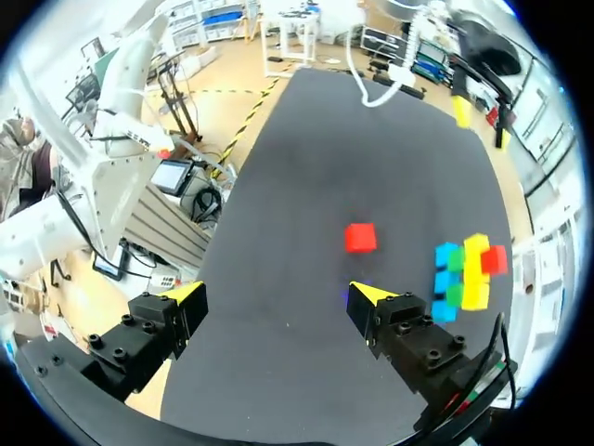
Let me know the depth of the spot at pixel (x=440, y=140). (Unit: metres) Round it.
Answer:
Looks like 0.35 m.
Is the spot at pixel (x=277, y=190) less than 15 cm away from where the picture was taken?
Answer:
no
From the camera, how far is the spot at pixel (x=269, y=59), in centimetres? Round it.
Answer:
I'd estimate 208 cm.
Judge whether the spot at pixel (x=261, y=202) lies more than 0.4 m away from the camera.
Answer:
no
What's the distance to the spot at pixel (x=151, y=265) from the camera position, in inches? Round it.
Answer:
Maybe 25 in.
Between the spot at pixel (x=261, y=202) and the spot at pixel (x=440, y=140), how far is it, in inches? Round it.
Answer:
The distance is about 18 in.
